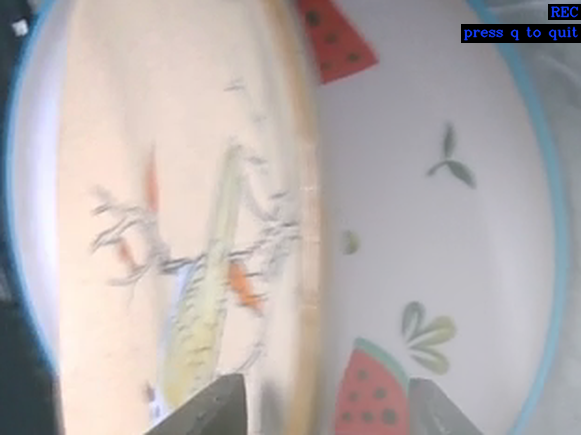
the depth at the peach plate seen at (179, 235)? 18.1 centimetres
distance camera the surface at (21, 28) 29.7 centimetres
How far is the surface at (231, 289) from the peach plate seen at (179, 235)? 2.6 centimetres
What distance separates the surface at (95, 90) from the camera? 21.2 centimetres
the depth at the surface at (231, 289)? 16.1 centimetres
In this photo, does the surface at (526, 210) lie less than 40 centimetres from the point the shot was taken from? Yep
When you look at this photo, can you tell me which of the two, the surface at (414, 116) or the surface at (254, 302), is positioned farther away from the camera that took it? The surface at (414, 116)
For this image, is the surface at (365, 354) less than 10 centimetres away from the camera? Nope
